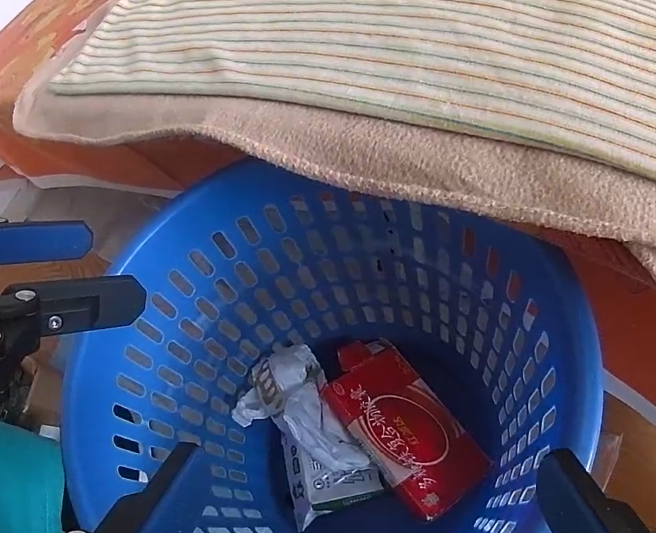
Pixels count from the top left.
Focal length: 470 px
i need the depth for the red carton located at column 404, row 429
Use centimeters. No need to be exact.
=> 34 centimetres.
is the crumpled white wrapper located at column 305, row 422 more distant from the lens than the spot at pixel column 144, row 348
Write 1 for yes and 0 for no.
=> 1
Estimate how far the spot at pixel column 23, row 101 lies from the red carton located at column 404, row 429 in the physical scene. Use centimeters. No need to be exact.
=> 40 centimetres.
